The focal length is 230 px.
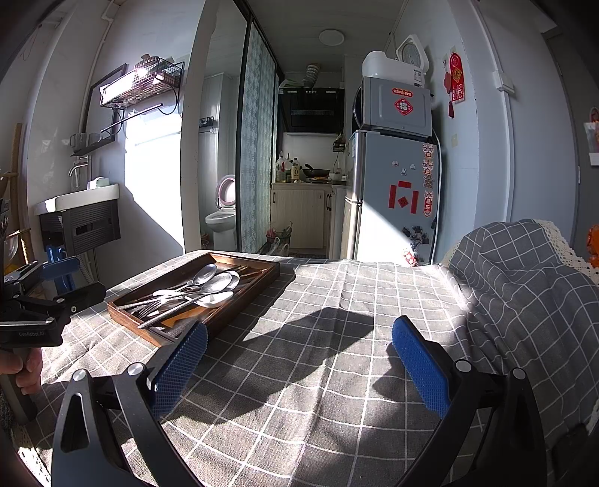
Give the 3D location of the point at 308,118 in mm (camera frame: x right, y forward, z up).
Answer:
(117, 2379, 1582)

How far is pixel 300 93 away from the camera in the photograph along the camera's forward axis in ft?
7.034

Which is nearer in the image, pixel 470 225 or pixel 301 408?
pixel 301 408

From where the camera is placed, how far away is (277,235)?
208.1cm

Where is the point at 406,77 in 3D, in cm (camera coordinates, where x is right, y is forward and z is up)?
(50.8, 76.4, 82.8)

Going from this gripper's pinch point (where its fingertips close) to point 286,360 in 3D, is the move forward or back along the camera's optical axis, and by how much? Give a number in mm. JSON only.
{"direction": "forward", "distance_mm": 108}

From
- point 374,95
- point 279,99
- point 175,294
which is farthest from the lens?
point 279,99

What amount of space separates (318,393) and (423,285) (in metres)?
0.334

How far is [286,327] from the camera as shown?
0.297 metres

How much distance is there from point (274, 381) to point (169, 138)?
2.891ft

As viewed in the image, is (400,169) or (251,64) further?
(251,64)

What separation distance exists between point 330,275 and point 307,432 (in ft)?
1.094

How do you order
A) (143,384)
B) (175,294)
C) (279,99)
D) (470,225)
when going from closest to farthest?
(143,384) < (175,294) < (470,225) < (279,99)

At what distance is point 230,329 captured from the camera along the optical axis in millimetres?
287

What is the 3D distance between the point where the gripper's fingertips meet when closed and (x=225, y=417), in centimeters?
12.8

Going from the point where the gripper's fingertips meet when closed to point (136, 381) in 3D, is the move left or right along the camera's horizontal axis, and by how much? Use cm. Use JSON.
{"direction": "left", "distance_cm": 5.5}

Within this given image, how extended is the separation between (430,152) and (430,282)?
0.694 m

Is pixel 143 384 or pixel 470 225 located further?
pixel 470 225

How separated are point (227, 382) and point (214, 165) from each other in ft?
9.119

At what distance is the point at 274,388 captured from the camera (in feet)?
0.643

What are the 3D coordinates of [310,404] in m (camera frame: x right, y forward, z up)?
(0.011, 0.175, -0.138)

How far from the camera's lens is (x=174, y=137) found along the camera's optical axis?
0.691m

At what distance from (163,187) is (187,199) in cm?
11.4

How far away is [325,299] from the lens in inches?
14.71

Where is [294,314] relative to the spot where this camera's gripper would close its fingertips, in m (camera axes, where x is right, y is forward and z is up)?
(-0.007, 0.198, -0.054)

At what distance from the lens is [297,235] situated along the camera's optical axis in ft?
7.783

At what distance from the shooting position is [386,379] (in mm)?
202
